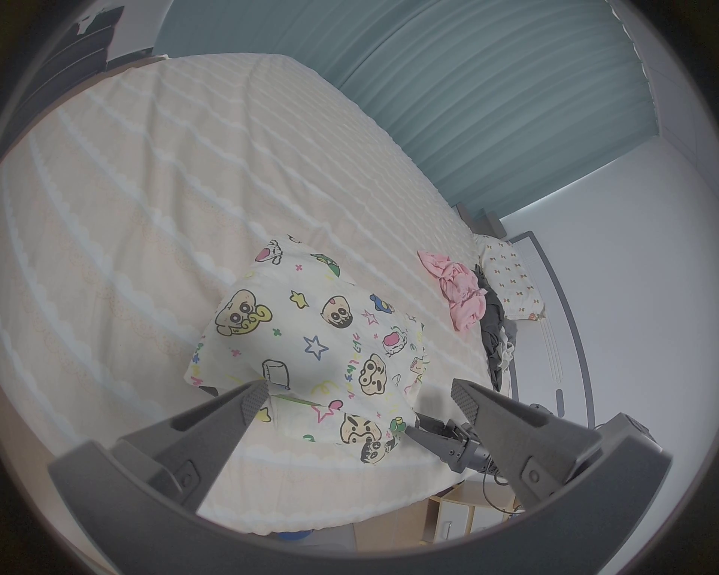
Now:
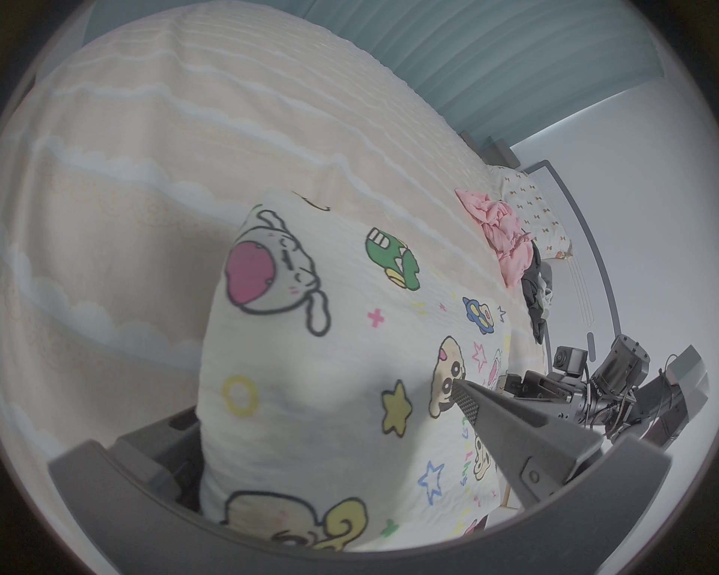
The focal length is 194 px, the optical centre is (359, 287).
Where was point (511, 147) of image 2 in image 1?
[501, 219]
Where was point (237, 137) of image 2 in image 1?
[279, 205]
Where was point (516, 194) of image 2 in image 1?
[495, 260]
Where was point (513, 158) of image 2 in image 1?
[501, 229]
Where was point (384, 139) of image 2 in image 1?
[363, 212]
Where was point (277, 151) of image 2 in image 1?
[295, 216]
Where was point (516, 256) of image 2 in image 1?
[466, 306]
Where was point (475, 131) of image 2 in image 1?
[470, 203]
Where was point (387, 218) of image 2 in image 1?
[347, 259]
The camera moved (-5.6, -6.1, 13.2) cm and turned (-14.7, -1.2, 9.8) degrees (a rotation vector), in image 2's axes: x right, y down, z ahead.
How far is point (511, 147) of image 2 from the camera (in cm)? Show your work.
In image 1: (501, 219)
Lens distortion: too large to triangulate
Estimated depth ≈ 113.2 cm
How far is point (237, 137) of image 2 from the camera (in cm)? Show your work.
In image 1: (279, 205)
Lens distortion: too large to triangulate
Estimated depth ≈ 10.2 cm
